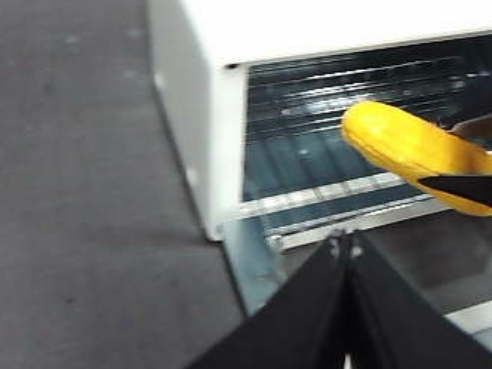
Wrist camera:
Question: What's the along-axis gap between the gripper tips and the corn?
Answer: ~8.6 inches

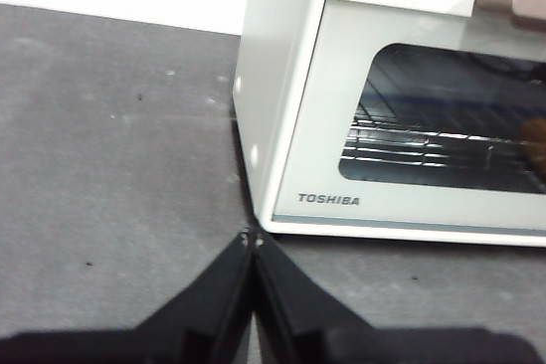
Question: What's the along-axis gap between the gripper tips and the oven handle?
Answer: ~4.2 inches

